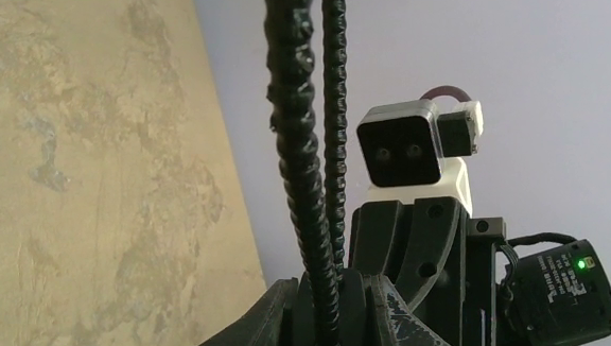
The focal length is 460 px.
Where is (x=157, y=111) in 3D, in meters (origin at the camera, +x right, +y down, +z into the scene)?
(-0.161, -0.066, 0.531)

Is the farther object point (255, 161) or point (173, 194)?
point (255, 161)

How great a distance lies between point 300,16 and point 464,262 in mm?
171

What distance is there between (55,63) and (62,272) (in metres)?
0.171

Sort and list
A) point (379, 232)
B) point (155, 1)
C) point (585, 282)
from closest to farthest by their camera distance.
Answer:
point (379, 232) → point (585, 282) → point (155, 1)

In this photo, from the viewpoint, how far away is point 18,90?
0.359 metres

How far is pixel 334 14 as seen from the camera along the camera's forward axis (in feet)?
0.336

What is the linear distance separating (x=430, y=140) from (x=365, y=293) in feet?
0.449

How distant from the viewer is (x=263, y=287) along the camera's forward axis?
703 mm

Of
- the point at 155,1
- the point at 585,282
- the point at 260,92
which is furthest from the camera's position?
the point at 260,92

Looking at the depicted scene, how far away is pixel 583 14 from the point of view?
0.596m

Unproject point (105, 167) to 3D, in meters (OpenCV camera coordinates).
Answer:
(-0.175, -0.004, 0.426)

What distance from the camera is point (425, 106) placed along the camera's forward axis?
0.238m

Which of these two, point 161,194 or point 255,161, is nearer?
point 161,194

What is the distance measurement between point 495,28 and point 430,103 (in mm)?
465

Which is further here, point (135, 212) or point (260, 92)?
point (260, 92)

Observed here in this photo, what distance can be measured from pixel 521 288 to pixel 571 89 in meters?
0.468

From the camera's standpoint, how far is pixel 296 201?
8.0cm

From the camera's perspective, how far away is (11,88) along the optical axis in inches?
13.93

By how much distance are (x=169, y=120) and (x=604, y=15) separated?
58.2cm

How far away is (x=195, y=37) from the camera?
677mm

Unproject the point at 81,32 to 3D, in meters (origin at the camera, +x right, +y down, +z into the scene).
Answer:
(-0.199, -0.124, 0.442)

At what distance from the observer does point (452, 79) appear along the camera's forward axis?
0.650 m
